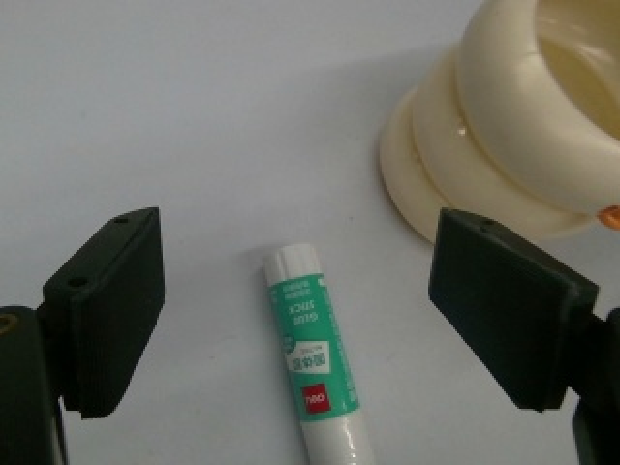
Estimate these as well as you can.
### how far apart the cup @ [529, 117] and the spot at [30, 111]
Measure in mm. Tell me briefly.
Straight line: 210 mm.

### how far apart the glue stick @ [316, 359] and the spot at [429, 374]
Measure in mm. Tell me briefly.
Straight line: 70 mm.

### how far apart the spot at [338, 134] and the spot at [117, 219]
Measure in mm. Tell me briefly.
Straight line: 164 mm.

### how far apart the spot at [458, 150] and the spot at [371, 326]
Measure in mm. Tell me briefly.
Straight line: 91 mm.

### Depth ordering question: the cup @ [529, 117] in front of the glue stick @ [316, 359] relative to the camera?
yes

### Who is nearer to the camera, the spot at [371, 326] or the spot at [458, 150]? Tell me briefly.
Should be the spot at [458, 150].

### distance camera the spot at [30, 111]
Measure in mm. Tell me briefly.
Maybe 186 mm.

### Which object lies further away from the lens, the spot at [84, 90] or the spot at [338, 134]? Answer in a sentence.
The spot at [338, 134] is deeper.

